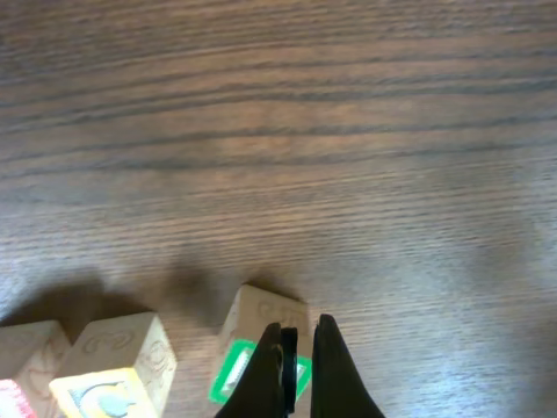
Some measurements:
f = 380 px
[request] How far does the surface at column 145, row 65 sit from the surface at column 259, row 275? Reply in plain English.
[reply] Straight-line distance, the surface at column 259, row 275 to the surface at column 145, row 65: 8cm.
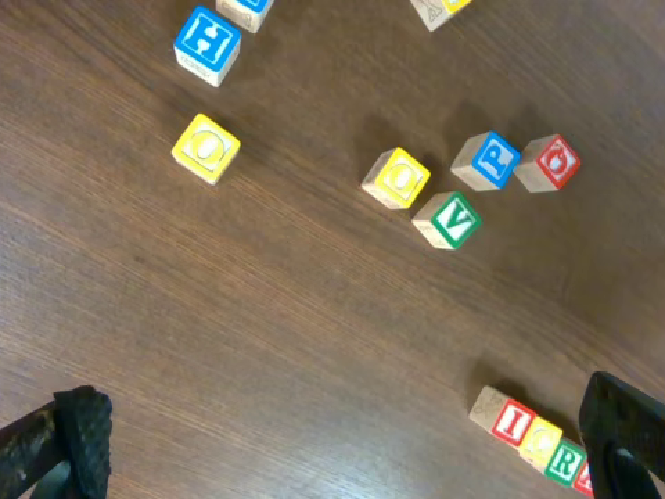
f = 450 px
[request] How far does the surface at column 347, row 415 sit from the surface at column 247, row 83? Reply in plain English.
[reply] Straight-line distance, the surface at column 247, row 83 to the surface at column 347, row 415: 25cm.
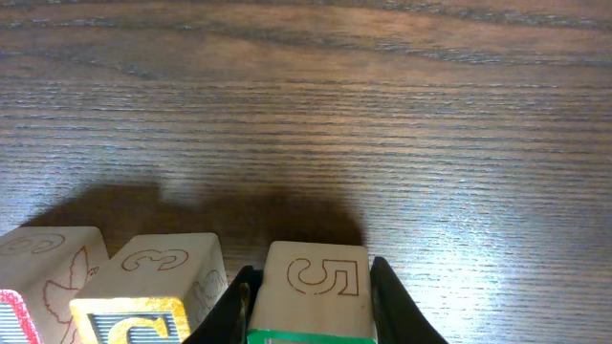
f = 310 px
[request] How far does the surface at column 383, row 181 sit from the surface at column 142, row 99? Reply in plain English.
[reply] Straight-line distance, the surface at column 142, row 99 to the surface at column 383, row 181: 7cm.
